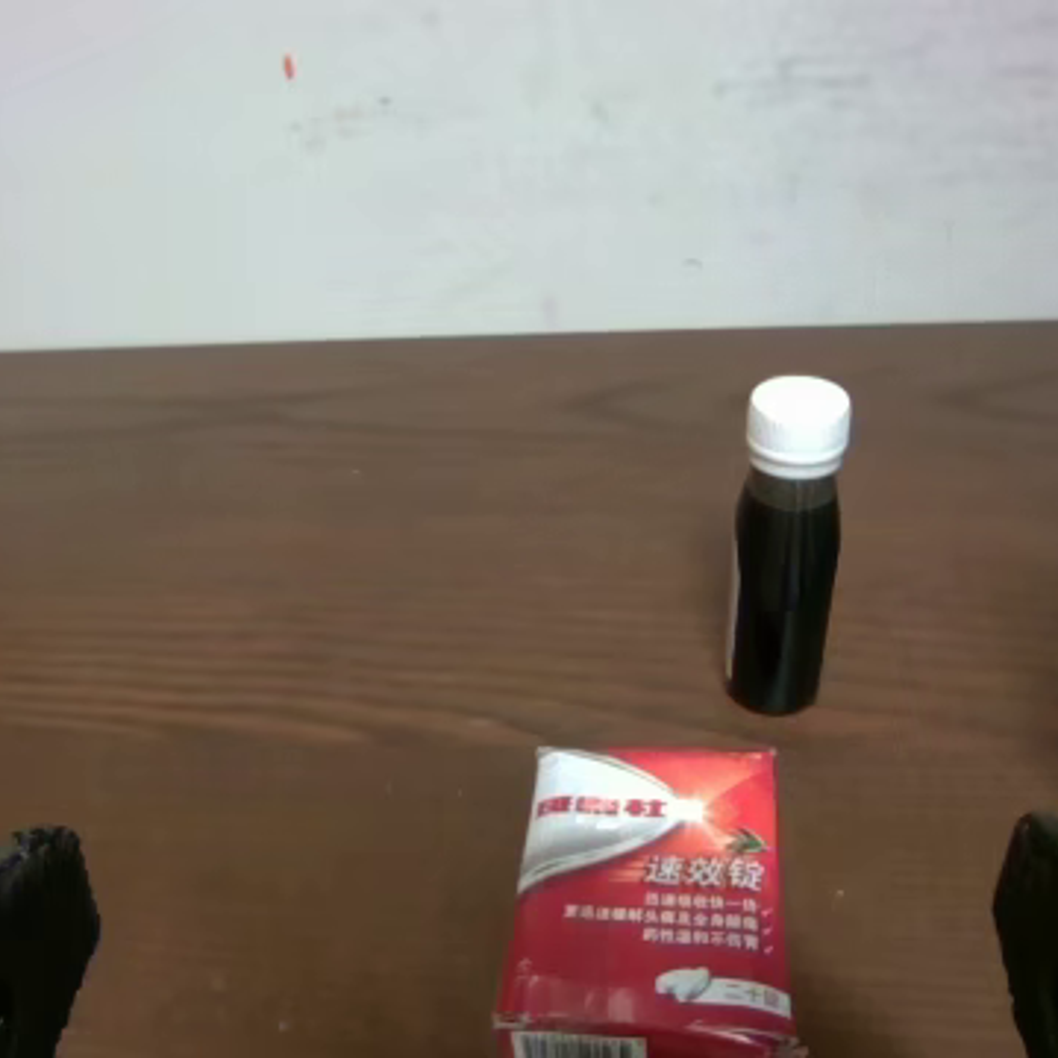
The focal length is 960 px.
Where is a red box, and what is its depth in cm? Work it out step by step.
Location: (648, 880)
Opposite edges: (518, 902), (783, 902)
Apparent size = 783 - 518 = 265 px
Physical size ≈ 5.7 cm
Distance from the camera = focal length · physical size / apparent size = 960 · 5.7 / 265 = 20.6 cm
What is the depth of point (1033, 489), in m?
0.429
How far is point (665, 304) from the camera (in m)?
0.579
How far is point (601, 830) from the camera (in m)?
0.223
